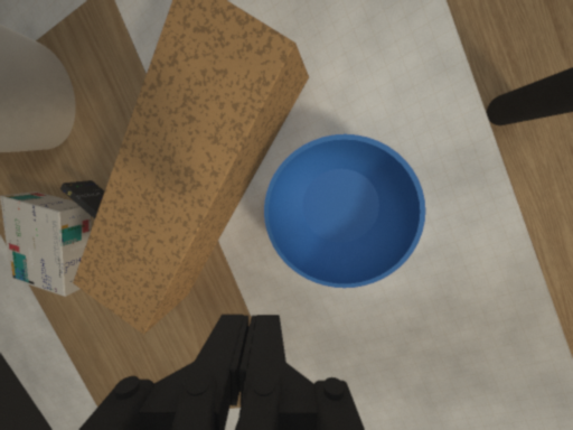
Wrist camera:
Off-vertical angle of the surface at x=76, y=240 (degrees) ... 0
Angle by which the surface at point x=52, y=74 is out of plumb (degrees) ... 6
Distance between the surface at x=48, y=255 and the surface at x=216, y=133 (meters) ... 0.221
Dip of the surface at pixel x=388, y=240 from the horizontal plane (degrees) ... 55
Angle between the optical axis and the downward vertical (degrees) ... 18
